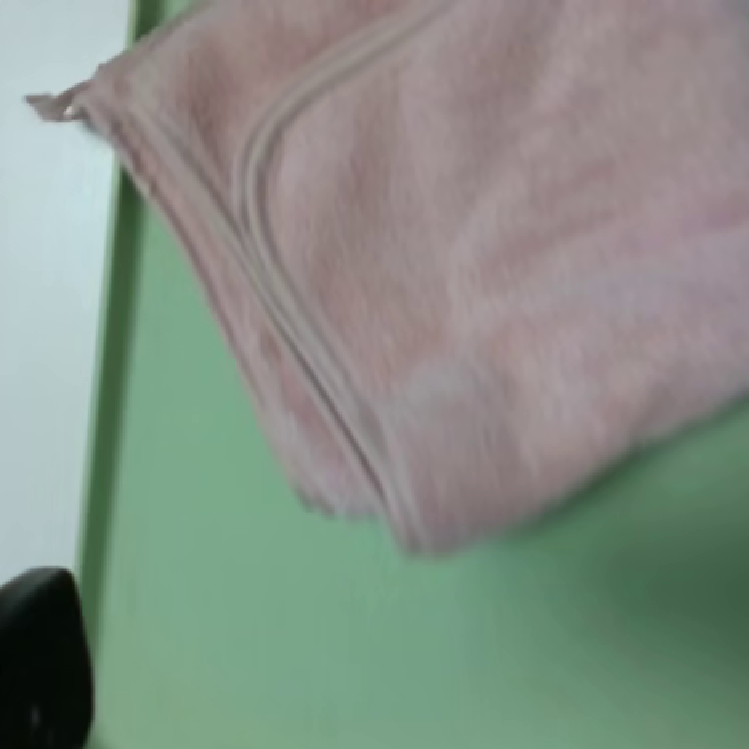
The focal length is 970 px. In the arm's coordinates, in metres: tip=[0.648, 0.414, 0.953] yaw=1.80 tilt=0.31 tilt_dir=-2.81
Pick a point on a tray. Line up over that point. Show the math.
Tray: pixel (663, 626)
Spot straight below the gripper: (476, 425)
Gap right in the picture ~ 0.066 m
Gap up in the picture ~ -0.076 m
Picture right, in the arm's axes = (cos(yaw), sin(yaw)) = (cos(1.80), sin(1.80)) = (-0.227, 0.974)
Picture up, in the arm's axes = (-sin(yaw), cos(yaw)) = (-0.974, -0.227)
Move = gap right * picture right + gap up * picture up = 0.066 * (-0.227, 0.974) + (-0.076) * (-0.974, -0.227) = (0.059, 0.082) m
New position = tip + move = (0.648, 0.414) + (0.059, 0.082) = (0.707, 0.496) m
Distance to move = sqrt(0.059**2 + 0.082**2) = 0.101 m
Lined up already (within 0.02 m)? 0.101 >= 0.02, so no
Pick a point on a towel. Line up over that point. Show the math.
Towel: pixel (499, 239)
Spot straight below the gripper: (476, 425)
Gap right in the picture ~ 0.008 m
Gap up in the picture ~ 0.060 m
Picture right, in the arm's axes = (cos(yaw), sin(yaw)) = (cos(1.80), sin(1.80)) = (-0.227, 0.974)
Picture up, in the arm's axes = (-sin(yaw), cos(yaw)) = (-0.974, -0.227)
Move = gap right * picture right + gap up * picture up = 0.008 * (-0.227, 0.974) + 0.060 * (-0.974, -0.227) = (-0.060, -0.006) m
New position = tip + move = (0.648, 0.414) + (-0.060, -0.006) = (0.588, 0.408) m
Distance to move = sqrt((-0.060)**2 + (-0.006)**2) = 0.060 m
Lined up already (within 0.02 m)? 0.060 >= 0.02, so no
